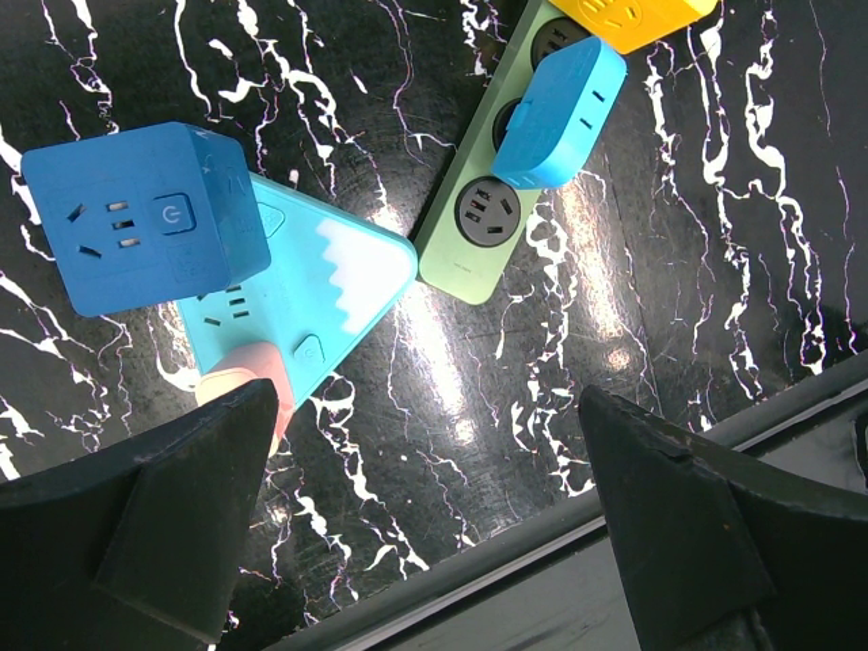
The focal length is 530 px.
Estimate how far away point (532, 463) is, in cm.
35.2
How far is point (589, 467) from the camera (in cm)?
36.4
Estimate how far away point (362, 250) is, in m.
0.250
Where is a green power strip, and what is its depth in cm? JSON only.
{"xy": [465, 270], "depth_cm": 28.2}
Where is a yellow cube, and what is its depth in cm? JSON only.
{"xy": [628, 26], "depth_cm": 25.2}
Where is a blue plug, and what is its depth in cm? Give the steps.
Position in the image: (149, 213)
Opposite edges: (46, 236), (253, 195)
Size in pixels = √((253 − 46)² + (236 − 195)²) = 211 px
Physical size ≈ 7.8 cm
Depth = focal length × physical size ÷ size in pixels = 530 × 7.8 ÷ 211 = 19.6 cm
